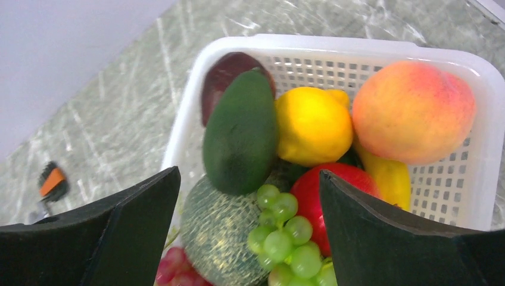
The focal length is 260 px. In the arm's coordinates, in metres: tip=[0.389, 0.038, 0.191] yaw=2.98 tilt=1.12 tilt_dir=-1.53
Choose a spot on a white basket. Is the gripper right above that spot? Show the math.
White basket: pixel (333, 43)
Going straight down, the gripper lands at: (293, 183)
Error right in the picture ≈ 0.046 m
Error up in the picture ≈ 0.119 m
Picture right, in the arm's axes = (cos(yaw), sin(yaw)) = (cos(2.98), sin(2.98)) = (-0.987, 0.161)
Picture up, in the arm's axes = (-sin(yaw), cos(yaw)) = (-0.161, -0.987)
Move = error right × picture right + error up × picture up = 0.046 × (-0.987, 0.161) + 0.119 × (-0.161, -0.987) = (-0.065, -0.110) m
Goal = tip + move = (0.389, 0.038) + (-0.065, -0.110) = (0.324, -0.072) m
Distance to move = √((-0.065)² + (-0.110)²) = 0.128 m
Lined up (within 0.02 m)? 0.128 ≥ 0.02, so no
